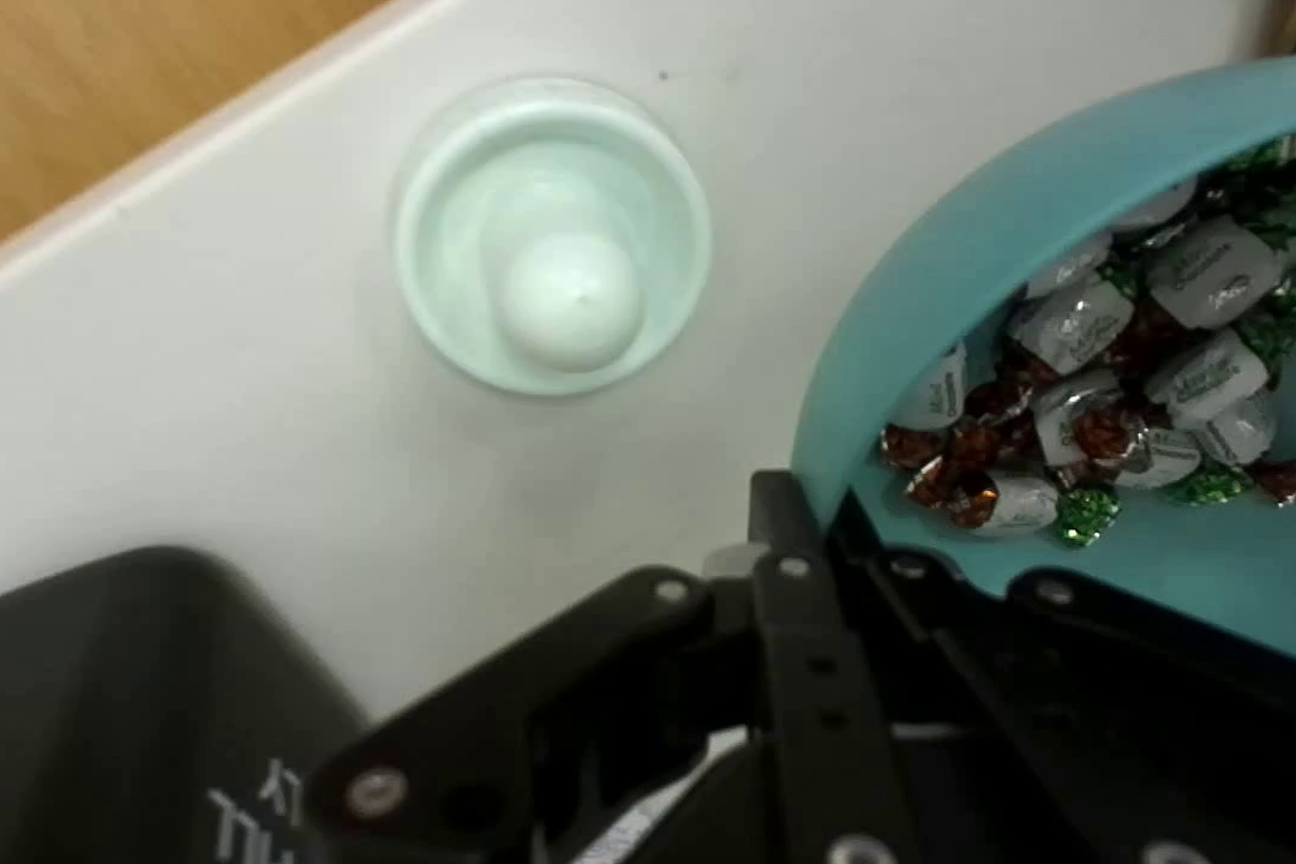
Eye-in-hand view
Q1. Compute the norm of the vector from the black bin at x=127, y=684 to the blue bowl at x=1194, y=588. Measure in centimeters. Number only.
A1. 31.1

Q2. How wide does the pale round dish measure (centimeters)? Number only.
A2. 10.0

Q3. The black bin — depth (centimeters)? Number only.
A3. 27.1

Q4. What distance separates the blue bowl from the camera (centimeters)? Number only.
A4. 23.8

